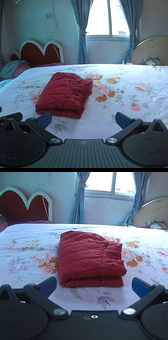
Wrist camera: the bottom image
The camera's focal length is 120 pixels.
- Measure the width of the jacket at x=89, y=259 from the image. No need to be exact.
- Approximately 23 centimetres.
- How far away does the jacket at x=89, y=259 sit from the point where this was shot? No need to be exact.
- Approximately 38 centimetres.
